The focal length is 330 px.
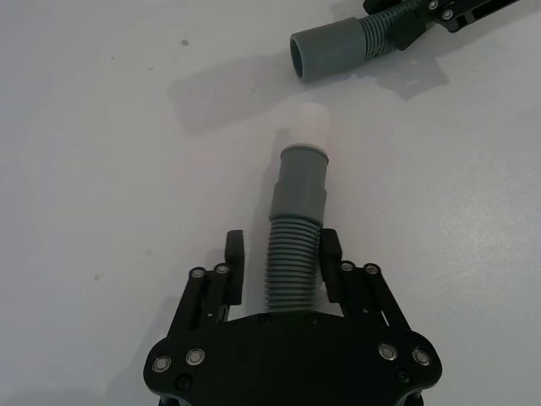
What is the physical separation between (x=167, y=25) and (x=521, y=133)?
8.73 inches

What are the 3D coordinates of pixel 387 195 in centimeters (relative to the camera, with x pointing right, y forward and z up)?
(6.0, 16.9, 0.4)

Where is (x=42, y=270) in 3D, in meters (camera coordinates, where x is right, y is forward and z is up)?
(-0.097, 0.140, -0.028)

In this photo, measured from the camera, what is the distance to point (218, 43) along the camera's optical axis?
20.1 cm

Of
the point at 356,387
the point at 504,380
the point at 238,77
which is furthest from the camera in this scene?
the point at 238,77

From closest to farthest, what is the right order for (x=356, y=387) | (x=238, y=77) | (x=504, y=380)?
(x=356, y=387) < (x=504, y=380) < (x=238, y=77)

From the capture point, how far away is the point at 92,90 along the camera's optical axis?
0.590 feet

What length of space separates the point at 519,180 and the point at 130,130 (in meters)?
0.210

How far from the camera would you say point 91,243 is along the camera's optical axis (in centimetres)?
14.8

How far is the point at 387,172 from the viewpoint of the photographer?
17.4 centimetres

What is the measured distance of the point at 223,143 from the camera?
174 mm

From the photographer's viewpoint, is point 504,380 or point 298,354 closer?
point 298,354

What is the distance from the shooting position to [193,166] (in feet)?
0.547

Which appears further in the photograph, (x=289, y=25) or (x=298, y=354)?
(x=289, y=25)

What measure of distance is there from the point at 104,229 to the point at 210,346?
85mm

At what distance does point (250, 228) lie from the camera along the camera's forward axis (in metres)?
0.157

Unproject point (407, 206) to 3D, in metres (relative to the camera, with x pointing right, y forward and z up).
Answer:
(0.070, 0.168, -0.001)

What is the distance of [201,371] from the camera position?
90mm

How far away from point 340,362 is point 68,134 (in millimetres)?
165

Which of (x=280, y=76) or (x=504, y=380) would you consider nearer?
(x=504, y=380)

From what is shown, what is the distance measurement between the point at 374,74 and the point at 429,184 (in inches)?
3.03

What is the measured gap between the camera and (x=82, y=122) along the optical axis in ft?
0.562
